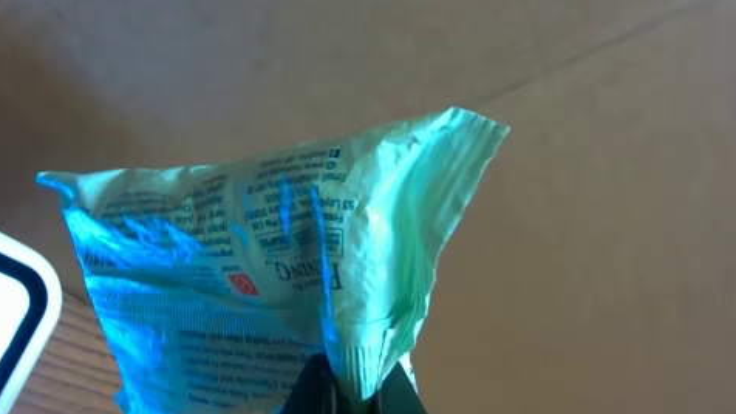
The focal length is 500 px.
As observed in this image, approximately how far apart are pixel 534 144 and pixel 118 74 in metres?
0.195

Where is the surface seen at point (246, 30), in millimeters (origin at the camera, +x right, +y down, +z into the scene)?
(-49, -72, 201)

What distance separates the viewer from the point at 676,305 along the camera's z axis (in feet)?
1.187

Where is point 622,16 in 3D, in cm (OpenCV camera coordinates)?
(10.6, -8.0, 20.8)

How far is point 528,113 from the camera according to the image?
0.780 feet

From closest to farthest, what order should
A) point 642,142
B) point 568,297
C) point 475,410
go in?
point 642,142 < point 568,297 < point 475,410

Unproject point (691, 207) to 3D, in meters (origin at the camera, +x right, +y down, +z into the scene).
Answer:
(0.188, 0.000, 0.291)

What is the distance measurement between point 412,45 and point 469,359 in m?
0.271

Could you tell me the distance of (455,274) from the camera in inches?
12.65

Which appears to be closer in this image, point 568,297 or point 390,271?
point 390,271

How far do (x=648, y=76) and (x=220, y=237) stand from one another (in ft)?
0.705

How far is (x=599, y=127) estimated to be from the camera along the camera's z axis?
0.808ft

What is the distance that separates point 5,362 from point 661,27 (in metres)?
0.293

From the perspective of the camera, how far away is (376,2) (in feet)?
0.646

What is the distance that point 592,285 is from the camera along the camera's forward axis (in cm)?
33.8

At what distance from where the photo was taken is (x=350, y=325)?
82 mm

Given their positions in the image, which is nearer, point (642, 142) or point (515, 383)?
point (642, 142)

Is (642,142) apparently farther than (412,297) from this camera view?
Yes

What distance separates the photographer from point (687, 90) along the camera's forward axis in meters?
0.235

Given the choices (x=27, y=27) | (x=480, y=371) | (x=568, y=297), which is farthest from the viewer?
(x=480, y=371)

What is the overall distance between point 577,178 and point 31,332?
262 millimetres

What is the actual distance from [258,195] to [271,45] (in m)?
0.133

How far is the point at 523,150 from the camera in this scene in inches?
9.97
